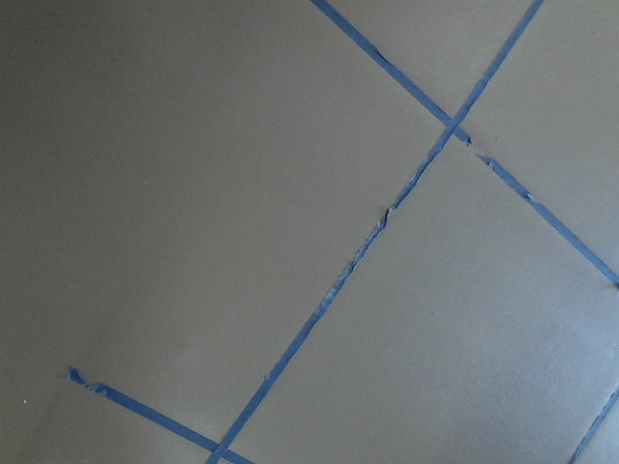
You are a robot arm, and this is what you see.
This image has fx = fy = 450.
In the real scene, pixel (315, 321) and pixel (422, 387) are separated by 14.6 centimetres, point to point.
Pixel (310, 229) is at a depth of 43.3 centimetres.
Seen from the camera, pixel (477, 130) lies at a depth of 46.5 centimetres.
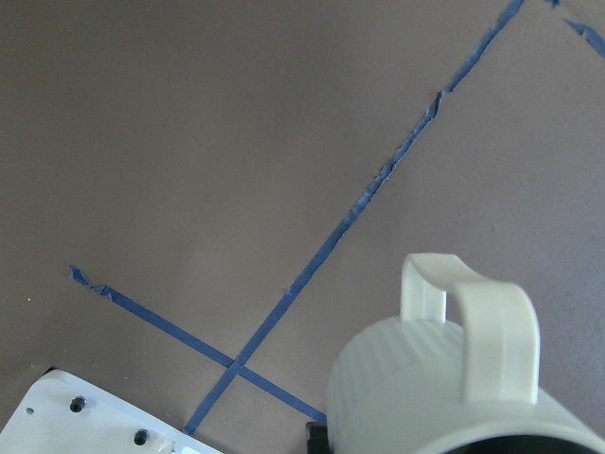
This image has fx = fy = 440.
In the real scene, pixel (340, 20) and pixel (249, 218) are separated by 16.7 centimetres, point to point.
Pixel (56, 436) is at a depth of 37.1 centimetres.
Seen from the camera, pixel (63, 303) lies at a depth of 36.1 centimetres.
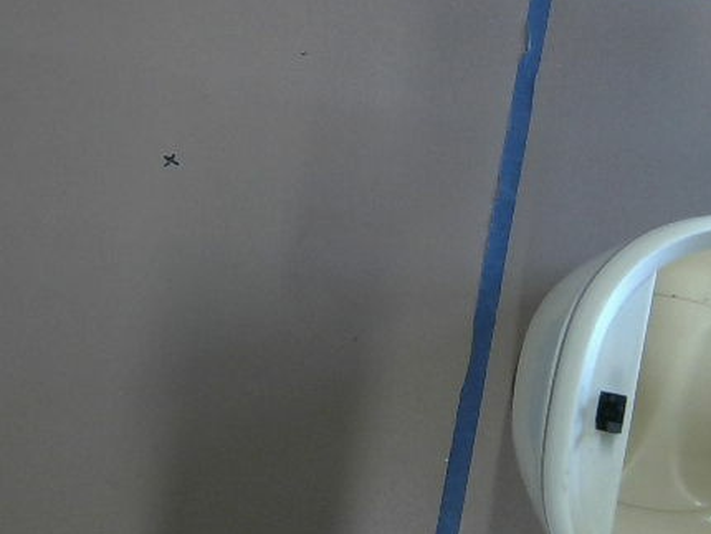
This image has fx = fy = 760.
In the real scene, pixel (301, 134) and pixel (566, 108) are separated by 12.9 centimetres, point to point.
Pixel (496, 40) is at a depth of 37.5 centimetres.
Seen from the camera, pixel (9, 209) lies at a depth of 38.8 centimetres.
